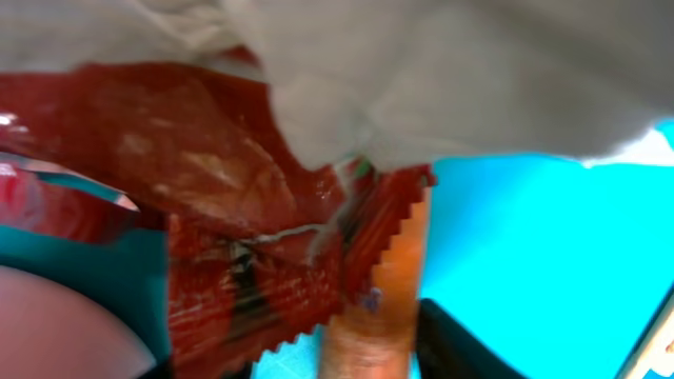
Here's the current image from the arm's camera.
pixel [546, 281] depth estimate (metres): 0.11
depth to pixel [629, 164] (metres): 0.10
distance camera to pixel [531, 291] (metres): 0.11
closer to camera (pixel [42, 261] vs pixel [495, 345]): pixel [42, 261]
